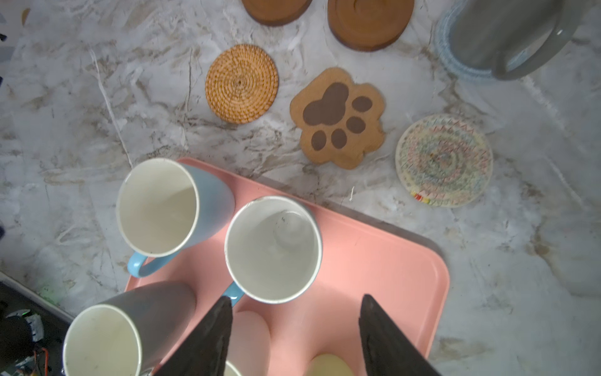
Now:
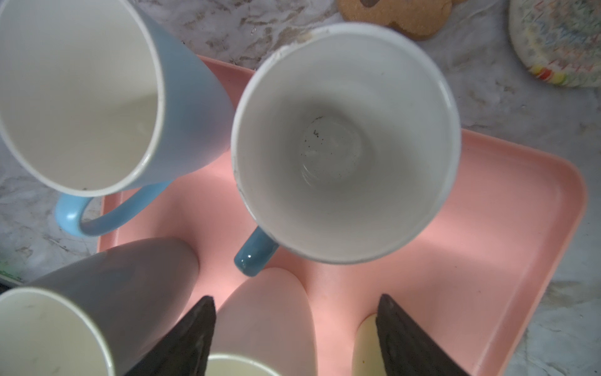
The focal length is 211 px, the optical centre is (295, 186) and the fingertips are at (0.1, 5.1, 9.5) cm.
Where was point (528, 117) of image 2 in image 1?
[414, 221]
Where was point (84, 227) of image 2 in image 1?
[140, 272]
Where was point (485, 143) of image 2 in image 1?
[387, 235]
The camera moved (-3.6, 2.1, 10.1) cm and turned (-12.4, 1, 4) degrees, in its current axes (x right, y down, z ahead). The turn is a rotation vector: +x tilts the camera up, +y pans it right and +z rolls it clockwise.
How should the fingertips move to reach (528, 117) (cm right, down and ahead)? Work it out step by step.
In image 1: (414, 221)
Lens distortion: small
Without the rotation = (414, 221) rotated by (12.4, -1, -4) degrees = (409, 167)
Disparity in x = 409 - 528 = -119 px
Pixels from centre = 409 - 295 = 114 px
Depth = (focal length * move right - pixels from centre * move ahead) / disparity = (211 * (-3.6) - 114 * 10.1) / (-119) = (-759.6 - 1151.4) / (-119) = -1911 / (-119) = 16.1 cm
Right of the camera: about 17.8 cm
Down from the camera: about -4.9 cm
From the fingertips = (right, down, depth) - fingertips = (17.8, -4.9, 16.1) - (0.1, 5.1, 9.5) = (17.7, -10.0, 6.6) cm
Would the fingertips close on that exact spot? no
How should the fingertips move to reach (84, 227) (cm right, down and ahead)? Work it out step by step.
In image 1: (140, 272)
Lens distortion: small
Without the rotation = (140, 272) rotated by (12.4, -1, -4) degrees = (149, 233)
Disparity in x = 149 - 84 = 65 px
Pixels from centre = 149 - 295 = -146 px
Depth = (focal length * move right - pixels from centre * move ahead) / disparity = (211 * (-3.6) - (-146) * 10.1) / 65 = (-759.6 - (-1474.6)) / 65 = 715 / 65 = 11.0 cm
Right of the camera = (x - centre x) * depth / focal length = (84 - 295) * 11.0 / 211 = -11.0 cm
Down from the camera = (y - centre y) * depth / focal length = (227 - 186) * 11.0 / 211 = 2.1 cm
From the fingertips = (right, down, depth) - fingertips = (-11.0, 2.1, 11.0) - (0.1, 5.1, 9.5) = (-11.1, -3.0, 1.5) cm
Would the fingertips close on that exact spot? no
